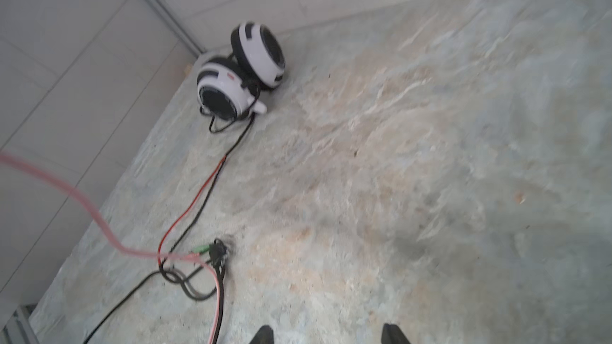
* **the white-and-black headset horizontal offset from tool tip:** 14.7cm left.
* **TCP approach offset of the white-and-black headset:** 36.0cm.
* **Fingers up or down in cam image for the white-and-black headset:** Up.
